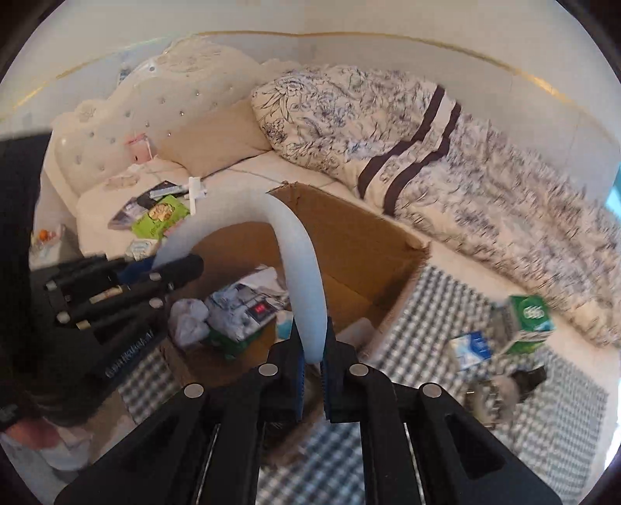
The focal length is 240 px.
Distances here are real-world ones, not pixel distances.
Q1. Distance, the spot at pixel <141, 105> to the spot at pixel <298, 202>? Tell me briefly.
A1. ~0.963 m

Q2. Distance from camera: which is greater, the spot at pixel <462, 236> or the spot at pixel <141, 105>? Answer in a sentence.
A2. The spot at pixel <141, 105> is deeper.

Q3. Which one is farther, camera-wise: the spot at pixel <163, 156> or the spot at pixel <357, 307>? Answer in a sentence.
A3. The spot at pixel <163, 156> is the farther one.

Q4. Compute the depth of the spot at pixel <454, 134> in camera coordinates. Tell me briefly.
A4. Close to 0.657 m.

Q5. Is the spot at pixel <298, 202> nearer the camera than the spot at pixel <243, 147>, or is it the reverse? Tell me briefly.
A5. The spot at pixel <298, 202>, by the look of it.

Q6. The spot at pixel <357, 307> from the spot at pixel <454, 134>, distance? Tell me briefly.
A6. About 0.748 m, straight-line.

Q7. Please estimate how far the spot at pixel <243, 147> lies from the spot at pixel <462, 236>. Tell me briefly.
A7. ~0.729 m

